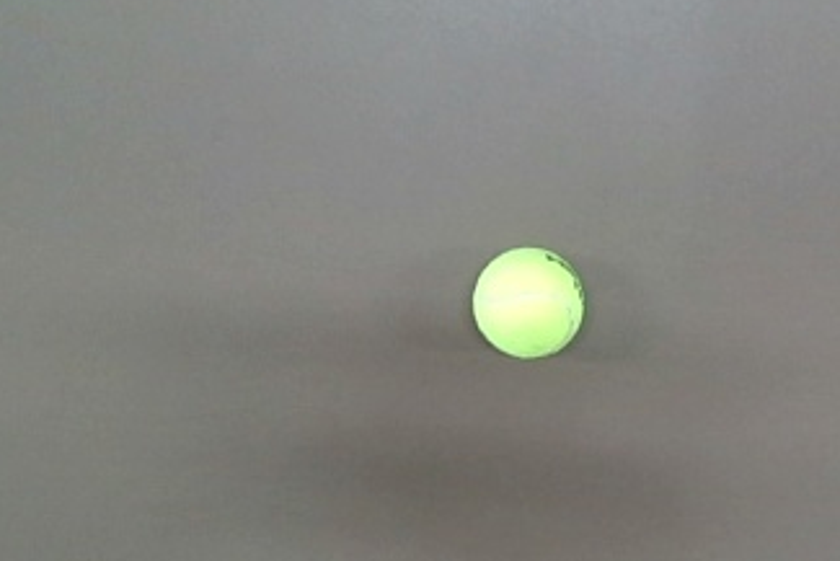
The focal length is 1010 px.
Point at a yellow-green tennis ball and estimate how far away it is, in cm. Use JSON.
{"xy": [528, 293], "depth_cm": 58.3}
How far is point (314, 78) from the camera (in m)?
0.60
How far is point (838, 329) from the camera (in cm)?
64.3
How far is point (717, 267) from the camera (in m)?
0.63
